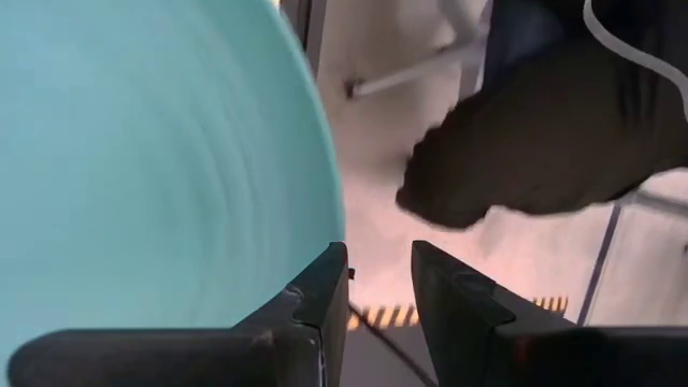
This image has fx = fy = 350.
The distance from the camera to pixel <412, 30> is 1.029 m.
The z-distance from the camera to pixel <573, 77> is 0.366 m.
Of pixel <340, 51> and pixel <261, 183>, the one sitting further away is pixel <340, 51>.
